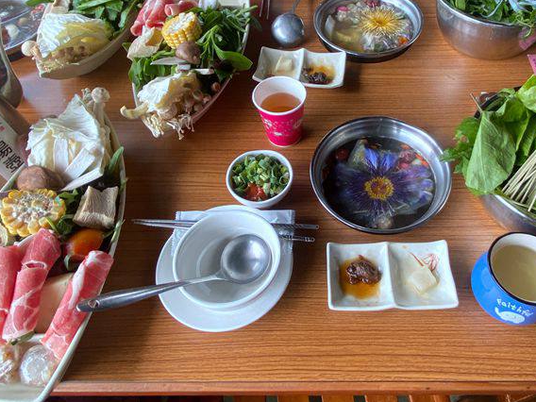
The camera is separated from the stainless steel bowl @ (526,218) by 57 cm.
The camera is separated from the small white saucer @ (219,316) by 54 cm.
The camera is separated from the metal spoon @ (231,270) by 57 cm.
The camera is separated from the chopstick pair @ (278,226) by 60 cm.
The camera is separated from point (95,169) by 60 cm.
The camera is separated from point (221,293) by 56 cm.
